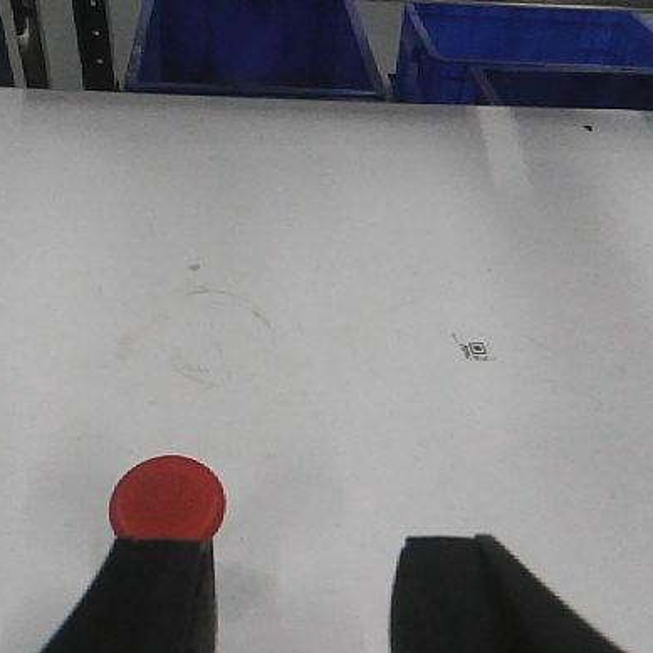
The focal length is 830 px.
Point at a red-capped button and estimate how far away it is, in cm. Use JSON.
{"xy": [168, 499], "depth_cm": 27.4}
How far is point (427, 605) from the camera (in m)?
0.097
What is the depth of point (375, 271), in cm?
47.4
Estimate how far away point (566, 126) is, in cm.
58.7
